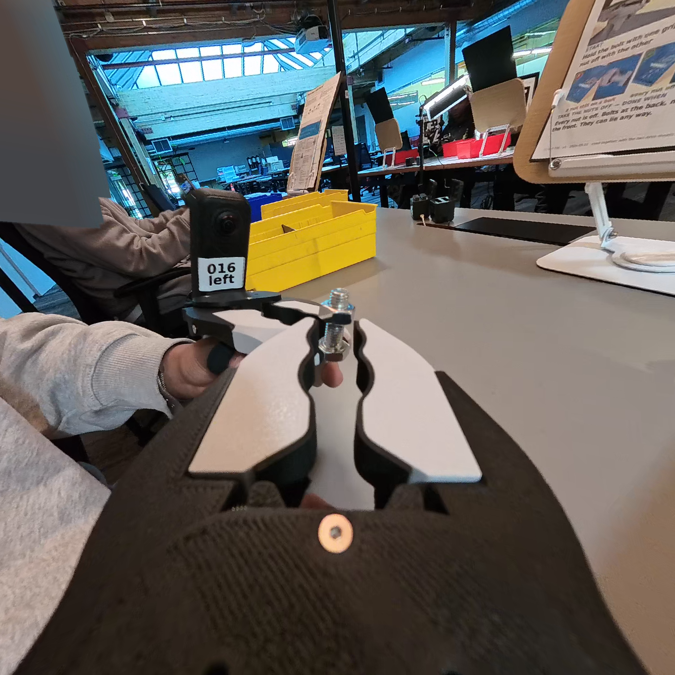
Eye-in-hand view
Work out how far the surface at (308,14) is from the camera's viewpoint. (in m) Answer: 4.834 m.
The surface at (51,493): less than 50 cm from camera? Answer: Yes.
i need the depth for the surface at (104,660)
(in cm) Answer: 3.7 cm.
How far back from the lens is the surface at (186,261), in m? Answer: 1.039 m.
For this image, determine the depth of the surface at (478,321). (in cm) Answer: 34.6 cm.
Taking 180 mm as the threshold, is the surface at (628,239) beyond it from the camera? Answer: Yes.
